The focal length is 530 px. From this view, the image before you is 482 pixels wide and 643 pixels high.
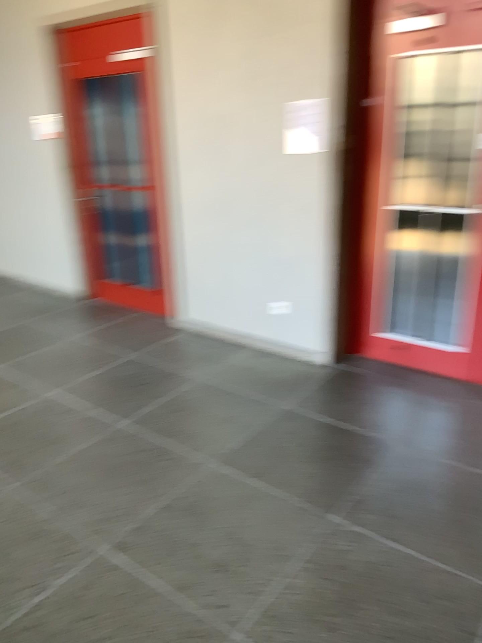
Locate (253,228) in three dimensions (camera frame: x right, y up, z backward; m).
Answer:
(0.10, 0.61, -3.82)

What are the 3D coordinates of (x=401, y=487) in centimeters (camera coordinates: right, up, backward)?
(74, -79, -244)

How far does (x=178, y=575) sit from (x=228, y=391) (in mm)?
1473

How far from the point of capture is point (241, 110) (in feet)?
11.7

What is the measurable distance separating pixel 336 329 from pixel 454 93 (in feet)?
5.39

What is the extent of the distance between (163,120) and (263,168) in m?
0.84

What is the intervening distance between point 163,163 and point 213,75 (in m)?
0.73

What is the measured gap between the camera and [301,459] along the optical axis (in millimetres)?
2670

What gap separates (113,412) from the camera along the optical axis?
3180 millimetres

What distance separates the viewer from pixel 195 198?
3.87 metres

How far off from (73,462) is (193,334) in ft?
5.67

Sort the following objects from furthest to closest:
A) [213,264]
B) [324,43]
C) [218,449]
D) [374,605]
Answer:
[213,264], [324,43], [218,449], [374,605]

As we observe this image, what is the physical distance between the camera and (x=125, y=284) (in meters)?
4.69

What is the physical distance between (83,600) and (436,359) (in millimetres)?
2541

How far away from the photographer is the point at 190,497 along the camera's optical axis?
7.94 ft

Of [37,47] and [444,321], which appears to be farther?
[37,47]

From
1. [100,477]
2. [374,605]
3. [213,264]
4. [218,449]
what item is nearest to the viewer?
[374,605]

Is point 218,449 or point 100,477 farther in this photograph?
point 218,449

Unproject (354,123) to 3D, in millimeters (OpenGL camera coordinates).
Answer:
(697, 1169, -3264)

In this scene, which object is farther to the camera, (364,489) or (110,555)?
(364,489)

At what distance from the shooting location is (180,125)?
12.3ft

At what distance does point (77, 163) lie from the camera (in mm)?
4531

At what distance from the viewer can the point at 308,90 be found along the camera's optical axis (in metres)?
3.38
